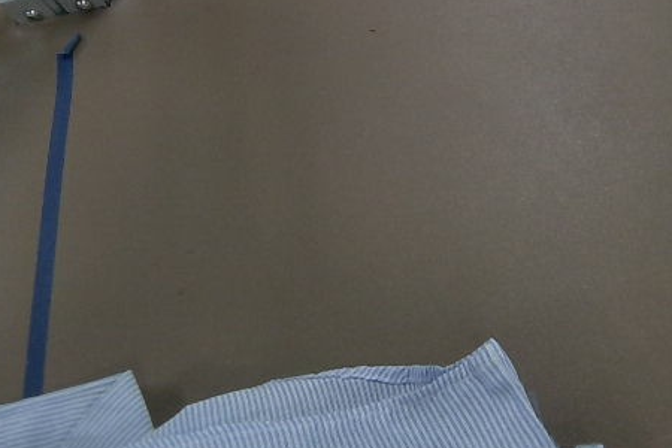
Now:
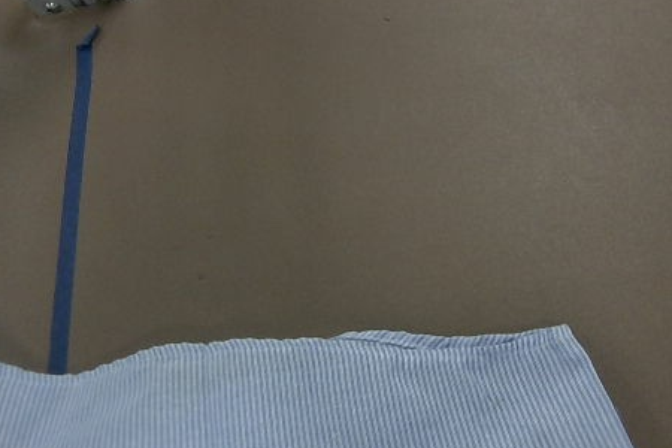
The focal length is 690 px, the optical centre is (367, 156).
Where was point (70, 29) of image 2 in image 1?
[51, 37]
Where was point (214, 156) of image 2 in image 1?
[196, 168]
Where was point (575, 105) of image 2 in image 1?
[561, 119]
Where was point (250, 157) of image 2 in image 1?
[232, 170]
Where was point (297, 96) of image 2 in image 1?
[281, 108]
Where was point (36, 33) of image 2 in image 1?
[16, 41]
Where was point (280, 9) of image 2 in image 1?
[264, 19]
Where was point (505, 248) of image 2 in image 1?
[490, 265]
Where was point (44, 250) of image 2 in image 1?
[21, 264]
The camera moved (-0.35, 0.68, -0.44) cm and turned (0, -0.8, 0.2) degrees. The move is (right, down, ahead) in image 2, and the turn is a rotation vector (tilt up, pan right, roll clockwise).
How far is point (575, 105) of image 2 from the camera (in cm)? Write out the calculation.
In image 1: (561, 119)
Lens distortion: small
Without the rotation = (561, 119) rotated by (0, 0.8, -0.2) degrees = (571, 118)
Disparity in y = 118 - 105 = 13 px
Pixels from centre = 118 - 156 = -38 px
Depth = (focal length * move down - pixels from centre * move ahead) / disparity = (690 * 0.68 - (-38) * (-0.44)) / 13 = (469.2 - 16.72) / 13 = 452.48 / 13 = 34.8 cm
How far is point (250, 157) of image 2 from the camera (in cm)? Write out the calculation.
In image 1: (232, 170)
Lens distortion: small
Without the rotation = (232, 170) rotated by (0, 0.8, -0.2) degrees = (242, 170)
Disparity in y = 170 - 157 = 13 px
Pixels from centre = 170 - 156 = 14 px
Depth = (focal length * move down - pixels from centre * move ahead) / disparity = (690 * 0.68 - 14 * (-0.44)) / 13 = (469.2 - (-6.16)) / 13 = 475.36 / 13 = 36.6 cm
